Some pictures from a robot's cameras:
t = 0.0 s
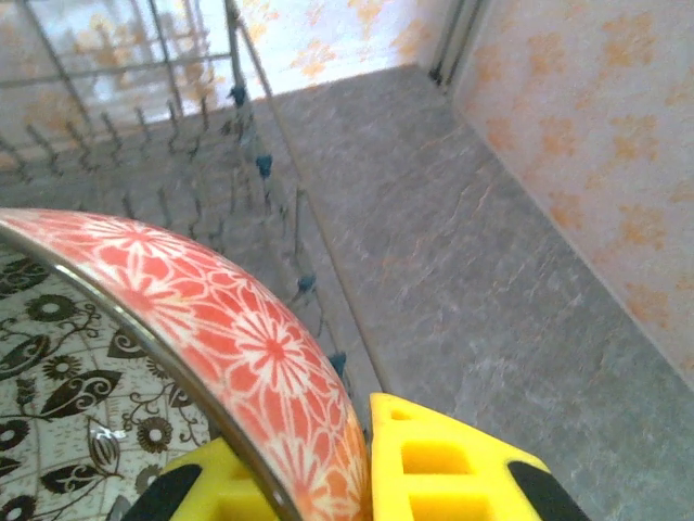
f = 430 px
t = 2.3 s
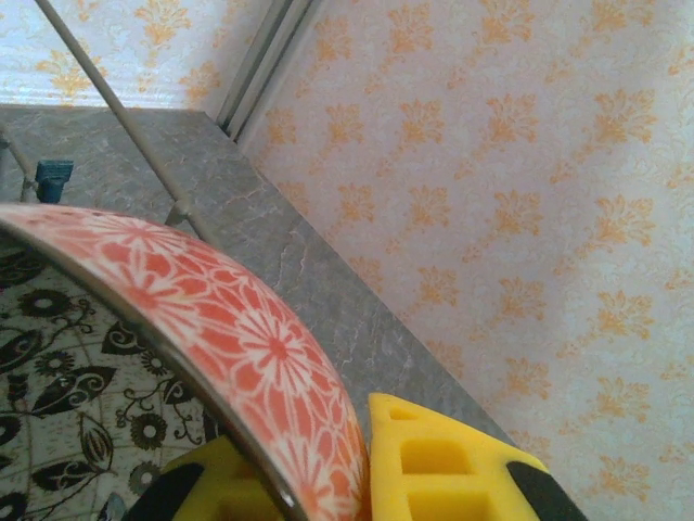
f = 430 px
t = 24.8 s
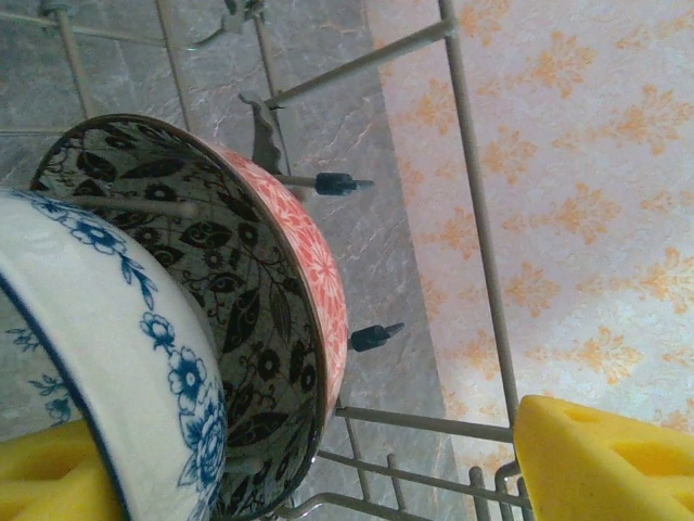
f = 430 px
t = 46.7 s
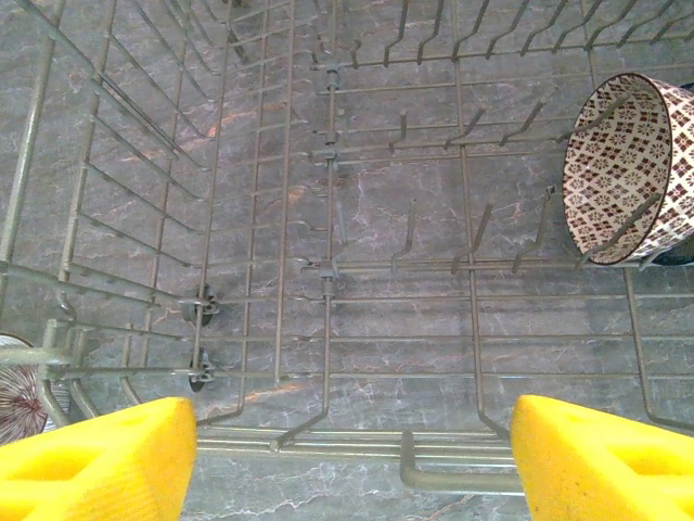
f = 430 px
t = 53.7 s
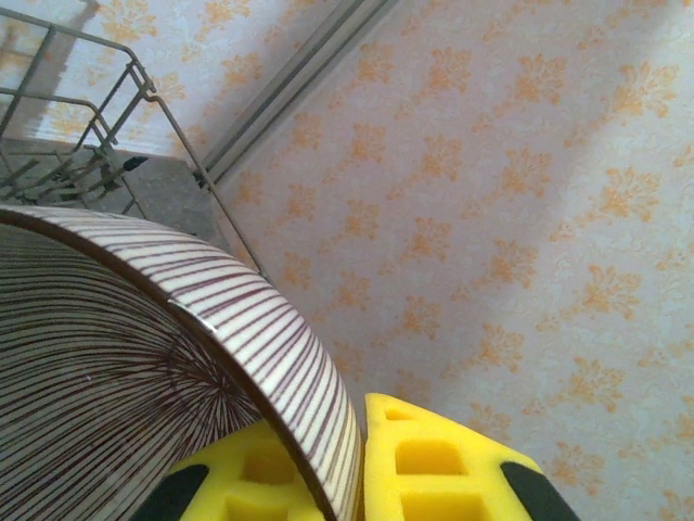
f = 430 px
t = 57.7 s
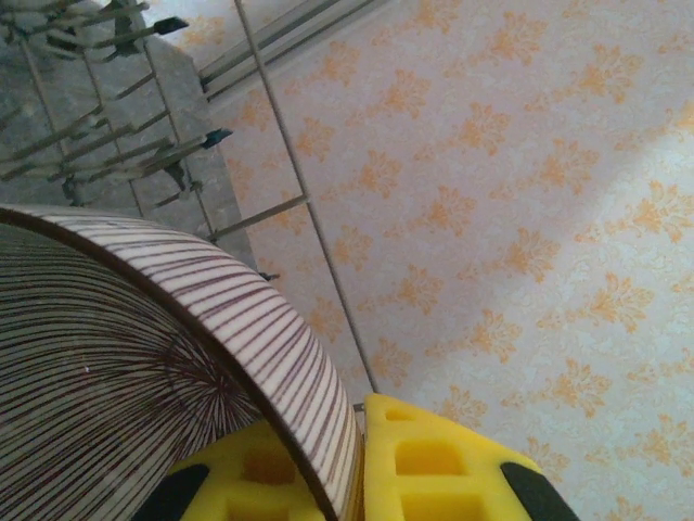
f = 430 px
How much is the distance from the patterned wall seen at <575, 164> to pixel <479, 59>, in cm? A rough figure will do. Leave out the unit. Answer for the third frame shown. 14
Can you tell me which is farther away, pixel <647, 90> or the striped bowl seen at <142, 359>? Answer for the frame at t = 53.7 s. pixel <647, 90>
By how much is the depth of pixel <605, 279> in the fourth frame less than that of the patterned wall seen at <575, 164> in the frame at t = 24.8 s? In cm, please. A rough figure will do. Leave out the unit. 7
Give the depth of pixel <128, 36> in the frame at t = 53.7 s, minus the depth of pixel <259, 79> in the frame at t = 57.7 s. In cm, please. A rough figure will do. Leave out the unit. -14
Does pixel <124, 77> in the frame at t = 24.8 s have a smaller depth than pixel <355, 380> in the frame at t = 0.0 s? Yes.
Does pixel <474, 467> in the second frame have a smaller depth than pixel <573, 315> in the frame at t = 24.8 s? Yes.
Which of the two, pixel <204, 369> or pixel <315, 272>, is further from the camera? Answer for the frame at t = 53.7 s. pixel <315, 272>
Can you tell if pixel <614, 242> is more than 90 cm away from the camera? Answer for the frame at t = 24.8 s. No.
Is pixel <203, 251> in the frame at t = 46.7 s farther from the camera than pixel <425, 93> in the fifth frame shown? No.
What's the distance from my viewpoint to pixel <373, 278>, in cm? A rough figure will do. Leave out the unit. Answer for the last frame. 50
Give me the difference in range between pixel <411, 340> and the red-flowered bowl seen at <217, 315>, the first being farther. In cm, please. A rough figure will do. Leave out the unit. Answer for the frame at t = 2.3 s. 40
